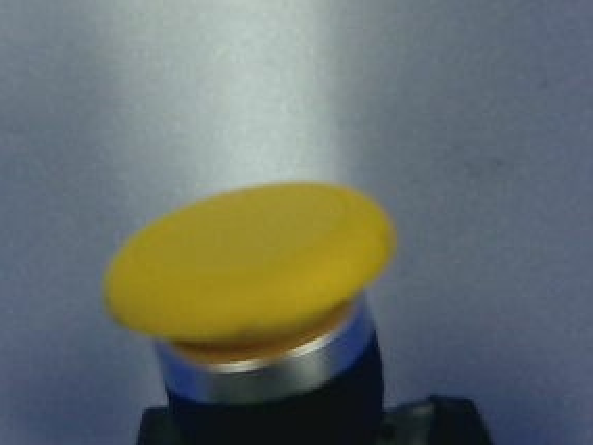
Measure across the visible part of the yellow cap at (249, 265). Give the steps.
Real size ≈ 4.3 cm
Opposite edges: (108, 294), (392, 237)
Apparent size = √((392 − 108)² + (294 − 237)²) = 290 px
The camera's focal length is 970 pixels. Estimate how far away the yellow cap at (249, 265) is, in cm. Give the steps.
Distance = focal length × real size / apparent size = 970 × 4.3 / 290 = 14.4 cm
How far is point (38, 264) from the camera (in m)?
0.183
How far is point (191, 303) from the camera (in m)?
0.134
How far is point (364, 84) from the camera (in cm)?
18.1
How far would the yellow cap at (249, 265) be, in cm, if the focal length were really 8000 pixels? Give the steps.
Distance = focal length × real size / apparent size = 8000 × 4.3 / 290 = 118.6 cm
